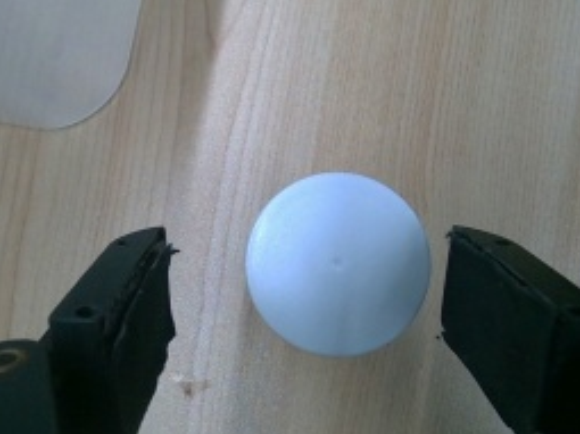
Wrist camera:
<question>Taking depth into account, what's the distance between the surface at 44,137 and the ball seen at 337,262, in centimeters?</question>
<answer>12 centimeters</answer>
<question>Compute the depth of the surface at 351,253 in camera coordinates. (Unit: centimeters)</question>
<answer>11 centimeters</answer>
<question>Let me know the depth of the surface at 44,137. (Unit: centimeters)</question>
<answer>17 centimeters</answer>
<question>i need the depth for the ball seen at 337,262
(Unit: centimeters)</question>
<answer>11 centimeters</answer>
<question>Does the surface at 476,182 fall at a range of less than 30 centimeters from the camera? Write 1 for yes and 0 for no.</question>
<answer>1</answer>
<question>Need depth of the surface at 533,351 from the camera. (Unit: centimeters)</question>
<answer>8 centimeters</answer>
